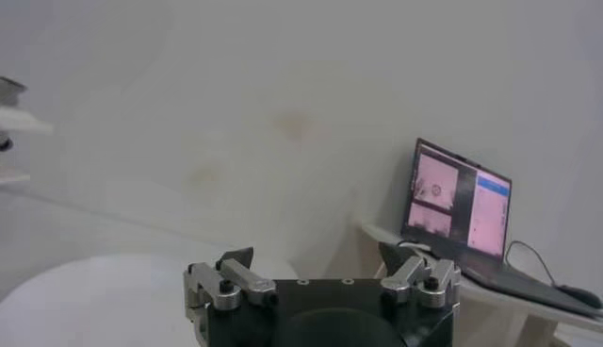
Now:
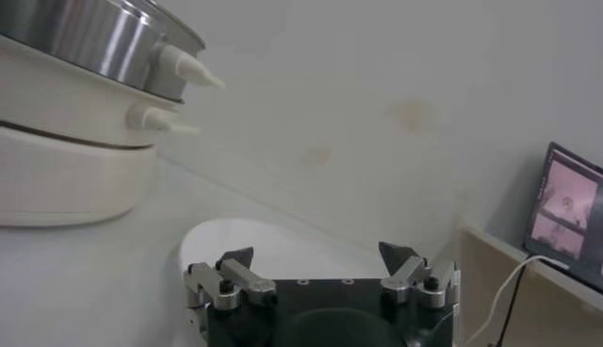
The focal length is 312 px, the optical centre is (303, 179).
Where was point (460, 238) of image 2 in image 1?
[354, 234]
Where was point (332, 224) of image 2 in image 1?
[230, 238]
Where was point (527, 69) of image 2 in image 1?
[390, 75]
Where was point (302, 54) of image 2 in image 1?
[176, 75]
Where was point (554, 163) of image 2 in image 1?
[422, 156]
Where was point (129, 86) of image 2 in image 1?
out of view
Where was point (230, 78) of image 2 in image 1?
[100, 105]
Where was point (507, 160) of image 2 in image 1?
[385, 157]
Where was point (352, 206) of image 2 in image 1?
[248, 218]
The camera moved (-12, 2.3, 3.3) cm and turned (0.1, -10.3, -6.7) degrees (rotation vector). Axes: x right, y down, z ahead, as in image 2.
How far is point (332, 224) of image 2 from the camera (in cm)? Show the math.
Same point in image 1: (230, 238)
Lens distortion: small
With the camera's turn undone = (230, 238) rotated by (-0.1, 10.3, 6.7) degrees = (281, 232)
Disparity in x = 281 − 332 = -51 px
Pixels from centre = 281 − 303 = -22 px
Depth = (focal length × move right − pixels from centre × move ahead) / disparity = (312 × (-12) − (-22) × 3.3) / (-51) = (-3744 − (-72.6)) / (-51) = -3671.4 / (-51) = 72.0 cm
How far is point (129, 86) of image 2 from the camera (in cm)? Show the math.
Same point in image 1: out of view, so can't triangulate
Estimated depth ≈ 26.6 cm
